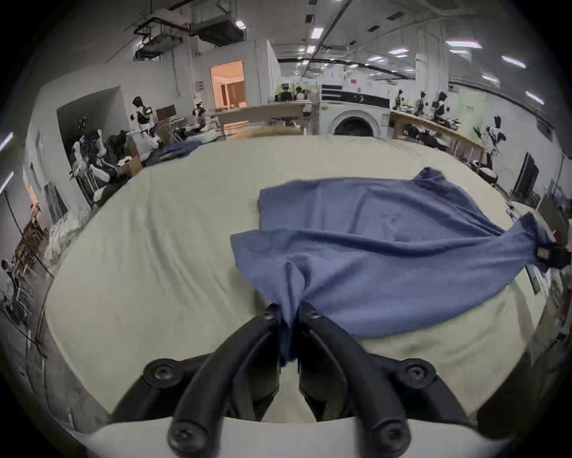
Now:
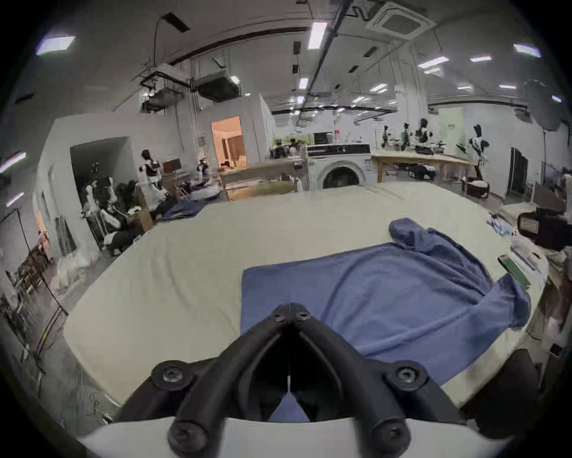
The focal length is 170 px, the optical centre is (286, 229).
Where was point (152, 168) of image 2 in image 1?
[144, 115]
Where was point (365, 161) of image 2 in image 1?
[382, 115]
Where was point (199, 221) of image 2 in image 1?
[193, 160]
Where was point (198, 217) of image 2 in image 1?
[192, 156]
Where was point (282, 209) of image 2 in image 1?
[292, 148]
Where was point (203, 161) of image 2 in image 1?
[200, 105]
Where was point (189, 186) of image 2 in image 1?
[184, 131]
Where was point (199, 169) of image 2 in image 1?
[195, 113]
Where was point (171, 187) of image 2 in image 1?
[164, 134]
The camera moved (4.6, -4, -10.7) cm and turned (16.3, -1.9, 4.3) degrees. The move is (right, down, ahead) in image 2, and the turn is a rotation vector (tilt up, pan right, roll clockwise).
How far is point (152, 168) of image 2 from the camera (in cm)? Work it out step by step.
Match in image 1: (144, 115)
Lens distortion: too large to triangulate
Depth by eye ≈ 264.2 cm
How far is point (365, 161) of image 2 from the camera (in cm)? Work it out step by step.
Match in image 1: (382, 115)
Lens distortion: too large to triangulate
Depth by eye ≈ 131.7 cm
